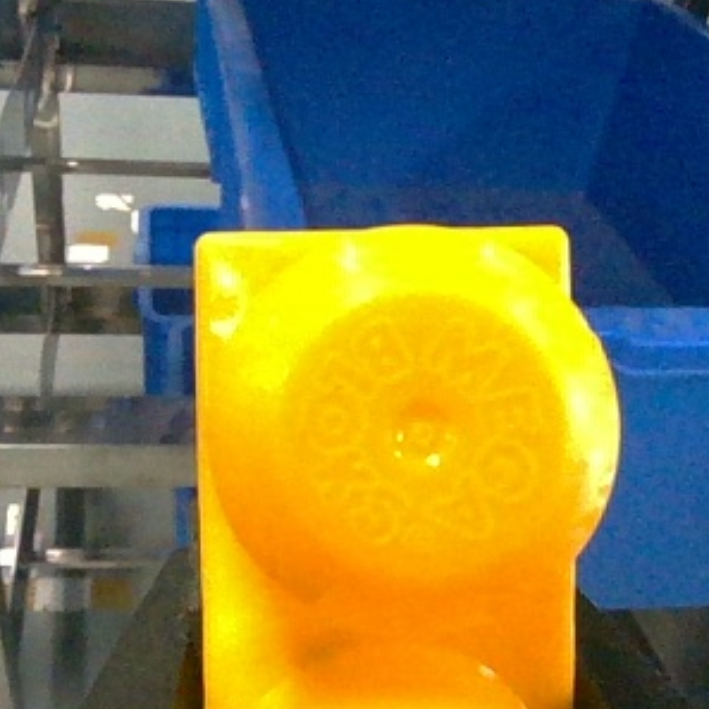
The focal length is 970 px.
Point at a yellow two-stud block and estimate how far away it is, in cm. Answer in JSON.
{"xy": [407, 399], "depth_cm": 6.4}
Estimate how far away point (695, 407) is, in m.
0.367
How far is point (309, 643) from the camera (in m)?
0.073
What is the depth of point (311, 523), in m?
0.066
